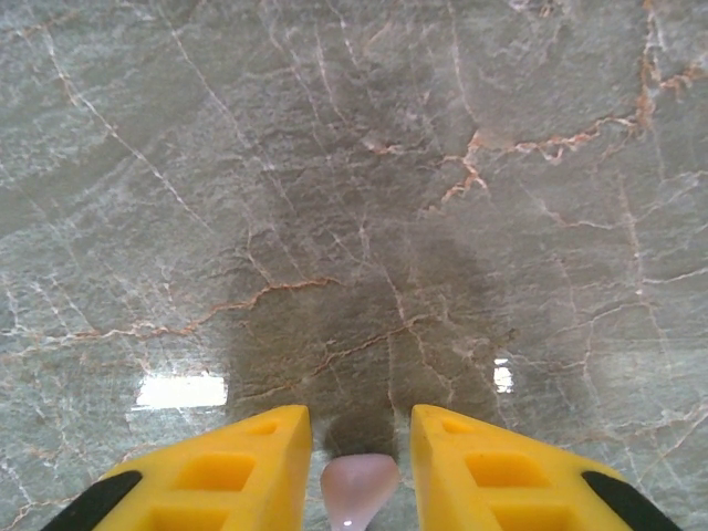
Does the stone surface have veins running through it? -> Yes, pale and rusty veins run across the stone.
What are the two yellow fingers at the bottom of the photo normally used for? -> They are used for gripping and picking up objects.
Camera-to-spot at (x=360, y=491) range? -> 0.088 m.
Camera distance of pixel (x=476, y=299)? -> 0.084 m.
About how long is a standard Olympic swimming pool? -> 50 metres
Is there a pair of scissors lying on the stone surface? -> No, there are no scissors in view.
